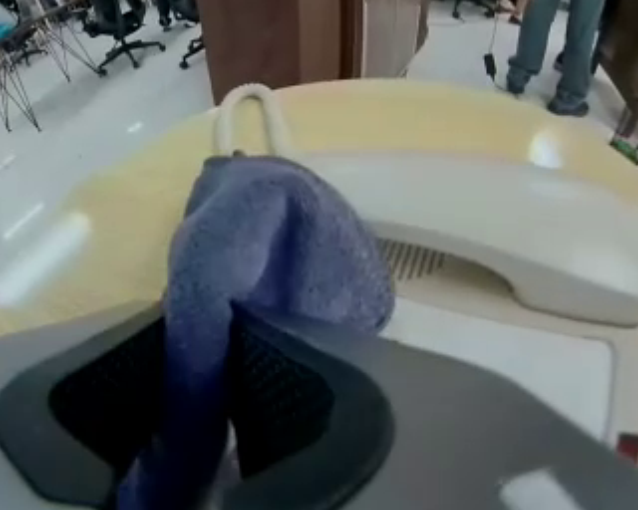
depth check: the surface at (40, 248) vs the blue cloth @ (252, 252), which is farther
the surface at (40, 248)
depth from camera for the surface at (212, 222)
~0.096 meters
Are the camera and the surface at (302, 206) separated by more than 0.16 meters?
no
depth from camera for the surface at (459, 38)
~1.866 meters
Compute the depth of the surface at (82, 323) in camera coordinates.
~0.071 meters
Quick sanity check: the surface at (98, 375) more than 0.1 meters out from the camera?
no
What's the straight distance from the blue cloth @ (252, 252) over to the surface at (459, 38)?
~2.549 meters
